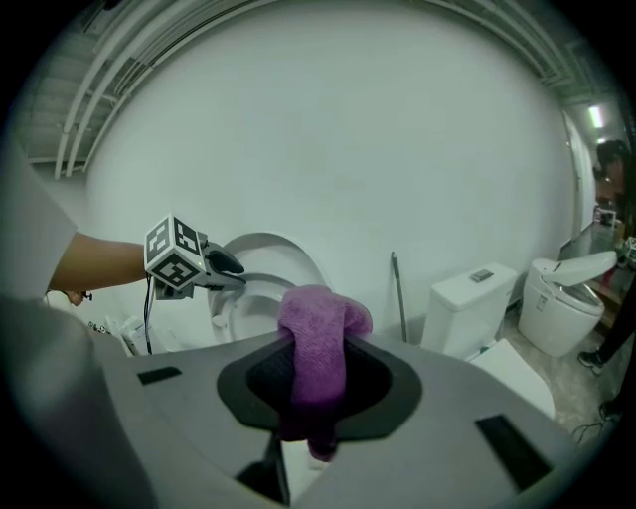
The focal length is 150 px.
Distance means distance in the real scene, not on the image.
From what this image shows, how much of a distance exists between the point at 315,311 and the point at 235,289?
12.03 inches

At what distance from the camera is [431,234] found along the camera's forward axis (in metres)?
0.63

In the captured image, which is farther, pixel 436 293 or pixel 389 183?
pixel 389 183

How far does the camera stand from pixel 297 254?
1.191 feet

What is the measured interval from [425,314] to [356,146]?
3.165ft

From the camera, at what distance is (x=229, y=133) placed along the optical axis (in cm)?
53.5

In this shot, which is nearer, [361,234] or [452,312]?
[452,312]

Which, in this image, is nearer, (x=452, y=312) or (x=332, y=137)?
(x=452, y=312)

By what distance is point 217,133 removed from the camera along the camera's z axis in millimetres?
532

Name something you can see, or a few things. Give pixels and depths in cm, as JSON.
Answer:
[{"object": "purple cloth", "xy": [320, 318], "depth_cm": 9.0}]

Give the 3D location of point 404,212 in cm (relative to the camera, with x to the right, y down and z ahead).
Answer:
(37.6, -18.9, 60.8)

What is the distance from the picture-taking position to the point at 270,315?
1.327 feet

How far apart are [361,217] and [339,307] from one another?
0.59m

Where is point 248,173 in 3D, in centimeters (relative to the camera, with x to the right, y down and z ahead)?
(-32.1, -36.4, 59.0)

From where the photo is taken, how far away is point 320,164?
0.57 metres

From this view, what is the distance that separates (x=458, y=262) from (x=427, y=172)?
0.51 m

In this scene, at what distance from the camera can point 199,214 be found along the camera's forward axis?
0.64m

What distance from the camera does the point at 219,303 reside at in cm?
35.2
